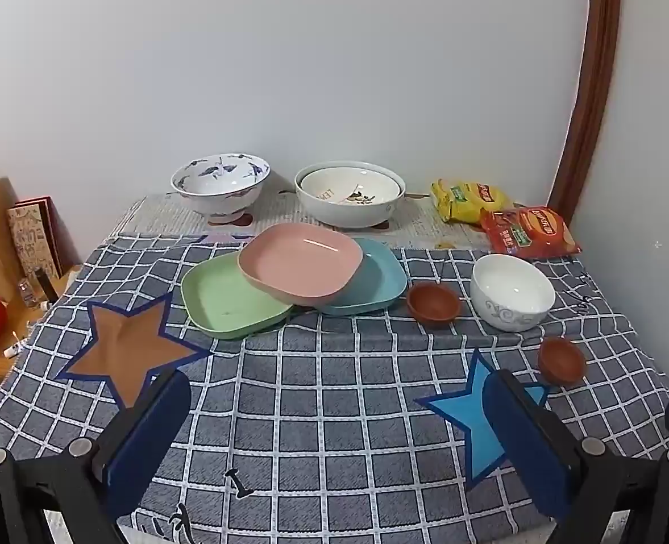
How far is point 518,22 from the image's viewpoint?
50.7 centimetres

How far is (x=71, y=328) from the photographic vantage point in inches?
14.04

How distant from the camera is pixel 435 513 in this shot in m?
0.248

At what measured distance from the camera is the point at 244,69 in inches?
22.24

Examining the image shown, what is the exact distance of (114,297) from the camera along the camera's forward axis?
0.407m

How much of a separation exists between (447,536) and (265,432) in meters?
0.197

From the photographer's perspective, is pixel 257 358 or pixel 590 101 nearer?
pixel 257 358

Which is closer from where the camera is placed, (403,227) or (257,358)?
(257,358)

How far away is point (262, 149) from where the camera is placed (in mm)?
665

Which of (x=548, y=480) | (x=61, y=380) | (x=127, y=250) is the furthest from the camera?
(x=127, y=250)

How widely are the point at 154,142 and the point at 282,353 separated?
54.2 cm

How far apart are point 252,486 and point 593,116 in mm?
907

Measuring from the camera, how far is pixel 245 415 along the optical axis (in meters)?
0.319

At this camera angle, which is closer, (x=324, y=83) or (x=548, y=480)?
(x=548, y=480)

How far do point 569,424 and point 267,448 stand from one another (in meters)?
0.334

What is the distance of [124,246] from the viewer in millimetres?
525

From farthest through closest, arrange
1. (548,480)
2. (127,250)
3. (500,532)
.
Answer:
(127,250) → (500,532) → (548,480)

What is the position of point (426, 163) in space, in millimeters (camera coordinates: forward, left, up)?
(702, -195, 231)

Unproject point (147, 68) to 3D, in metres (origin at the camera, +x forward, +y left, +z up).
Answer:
(0.534, 0.371, 0.402)

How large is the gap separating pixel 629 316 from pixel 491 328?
1.372 feet

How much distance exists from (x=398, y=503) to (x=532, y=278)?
354mm

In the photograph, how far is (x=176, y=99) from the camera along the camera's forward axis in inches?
22.94

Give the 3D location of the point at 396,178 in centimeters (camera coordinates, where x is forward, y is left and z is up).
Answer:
(63.3, -11.6, 17.6)
